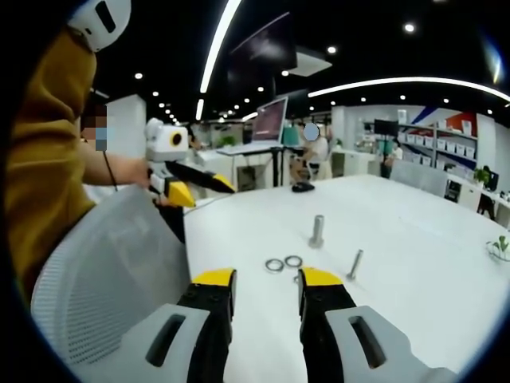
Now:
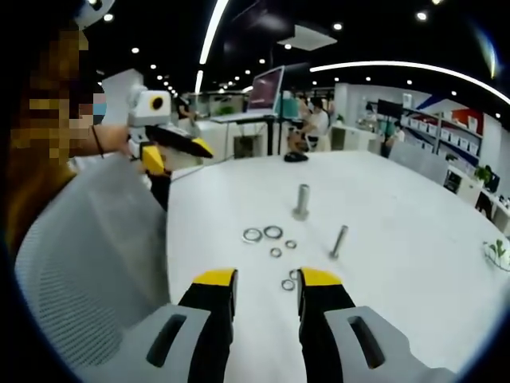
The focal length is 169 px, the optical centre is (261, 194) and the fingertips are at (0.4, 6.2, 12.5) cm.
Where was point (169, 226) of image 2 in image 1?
[190, 258]
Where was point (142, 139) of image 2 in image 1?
[165, 174]
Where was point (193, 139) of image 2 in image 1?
[213, 175]
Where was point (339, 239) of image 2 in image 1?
[356, 262]
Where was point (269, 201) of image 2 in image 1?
[285, 232]
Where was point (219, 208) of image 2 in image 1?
[237, 241]
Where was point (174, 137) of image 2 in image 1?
[193, 173]
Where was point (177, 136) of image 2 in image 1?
[196, 171]
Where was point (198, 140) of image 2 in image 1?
[219, 177]
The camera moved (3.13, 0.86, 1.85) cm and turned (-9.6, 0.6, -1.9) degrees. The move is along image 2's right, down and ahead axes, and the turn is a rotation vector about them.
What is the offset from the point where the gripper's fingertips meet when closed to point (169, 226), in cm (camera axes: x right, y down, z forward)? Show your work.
Same point in image 1: (190, 258)
Lens distortion: too large to triangulate
Depth ≈ 28.6 cm
Right of the camera ≈ -17.7 cm
Down from the camera ≈ 6.0 cm
Offset = (right, down, depth) - fingertips = (-17.7, 6.0, 28.6) - (0.4, 6.2, 12.5) = (-18.1, -0.2, 16.1) cm
Between the fingers? no
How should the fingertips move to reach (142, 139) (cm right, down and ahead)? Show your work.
Same point in image 1: (165, 174)
Lens distortion: too large to triangulate
Depth ≈ 19.6 cm
Right of the camera ≈ -17.8 cm
Down from the camera ≈ -8.3 cm
Offset = (right, down, depth) - fingertips = (-17.8, -8.3, 19.6) - (0.4, 6.2, 12.5) = (-18.2, -14.5, 7.1) cm
Between the fingers? no
